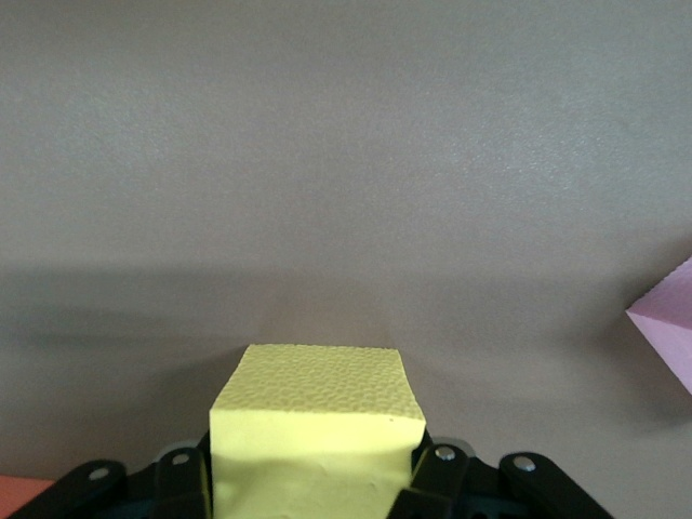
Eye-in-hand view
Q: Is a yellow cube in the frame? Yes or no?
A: Yes
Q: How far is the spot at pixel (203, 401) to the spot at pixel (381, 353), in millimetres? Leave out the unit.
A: 75
